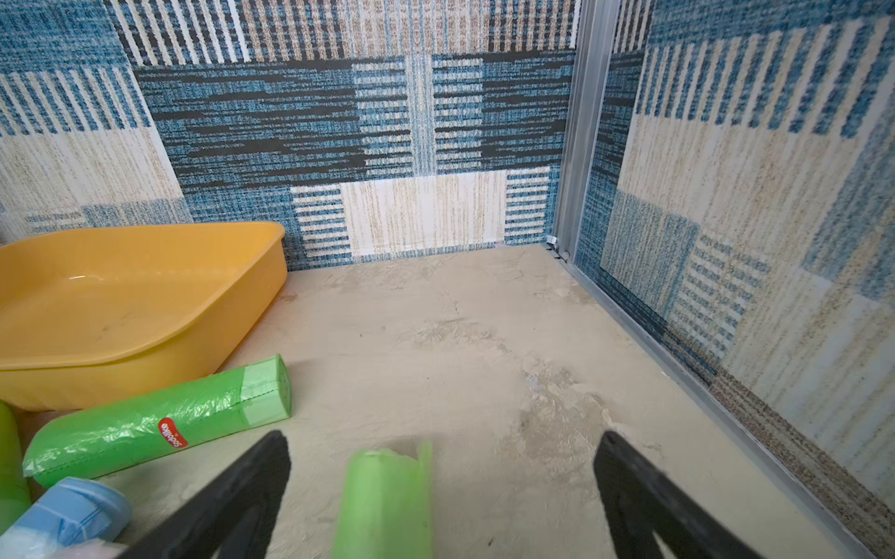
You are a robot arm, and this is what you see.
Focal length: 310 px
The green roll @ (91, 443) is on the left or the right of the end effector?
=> left
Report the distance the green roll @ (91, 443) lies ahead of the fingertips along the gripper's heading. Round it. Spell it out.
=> three inches
